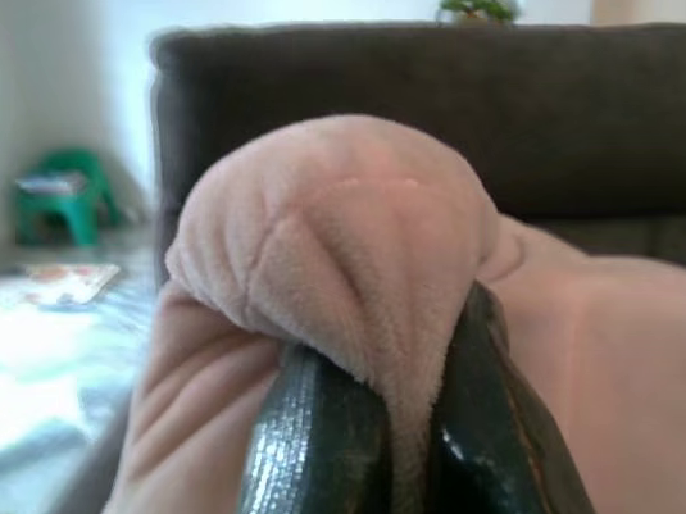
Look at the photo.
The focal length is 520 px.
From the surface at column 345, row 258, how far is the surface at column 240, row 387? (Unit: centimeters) 5 centimeters
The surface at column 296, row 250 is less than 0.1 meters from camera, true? Yes
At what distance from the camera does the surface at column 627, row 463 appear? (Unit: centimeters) 9 centimeters
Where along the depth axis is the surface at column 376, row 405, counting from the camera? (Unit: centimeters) 6 centimeters
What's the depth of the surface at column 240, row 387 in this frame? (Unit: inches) 4 inches
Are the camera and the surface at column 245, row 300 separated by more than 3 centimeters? Yes
